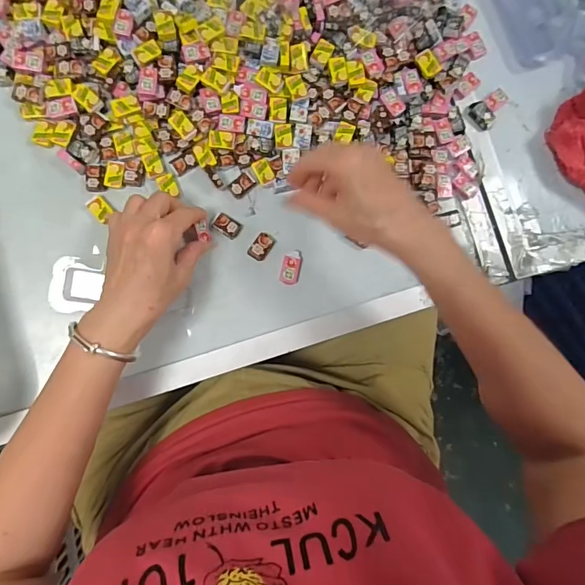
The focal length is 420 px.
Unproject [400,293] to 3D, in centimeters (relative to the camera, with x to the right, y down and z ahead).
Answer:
(10.8, 0.0, 43.3)

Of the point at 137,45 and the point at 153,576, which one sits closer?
the point at 153,576

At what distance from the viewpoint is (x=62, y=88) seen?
397mm

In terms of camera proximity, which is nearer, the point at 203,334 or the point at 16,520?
the point at 16,520

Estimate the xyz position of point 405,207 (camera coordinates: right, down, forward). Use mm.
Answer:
(83, -64, 313)

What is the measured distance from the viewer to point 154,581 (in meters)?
0.23

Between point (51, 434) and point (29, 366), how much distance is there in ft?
0.40

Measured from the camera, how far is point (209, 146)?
16.34 inches

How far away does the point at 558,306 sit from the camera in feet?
2.84

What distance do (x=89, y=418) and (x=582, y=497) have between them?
1.127ft

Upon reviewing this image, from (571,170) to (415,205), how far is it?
240 mm

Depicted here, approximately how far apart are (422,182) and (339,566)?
1.144ft

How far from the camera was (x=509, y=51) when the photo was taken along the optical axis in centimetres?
46.1

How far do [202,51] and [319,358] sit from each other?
36.1cm

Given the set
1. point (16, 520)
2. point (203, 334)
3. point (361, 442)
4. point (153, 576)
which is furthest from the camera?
point (203, 334)

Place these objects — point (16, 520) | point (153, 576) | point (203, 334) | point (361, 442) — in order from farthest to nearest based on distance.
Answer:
point (203, 334), point (361, 442), point (16, 520), point (153, 576)

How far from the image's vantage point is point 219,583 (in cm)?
21.2

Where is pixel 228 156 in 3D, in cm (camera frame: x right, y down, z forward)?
(-6.5, -13.9, 42.2)

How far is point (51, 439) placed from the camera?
30.2 centimetres

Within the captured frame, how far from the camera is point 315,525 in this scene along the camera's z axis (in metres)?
0.24

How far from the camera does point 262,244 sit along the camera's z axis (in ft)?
1.38

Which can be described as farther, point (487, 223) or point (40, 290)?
point (487, 223)

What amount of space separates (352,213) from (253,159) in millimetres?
154
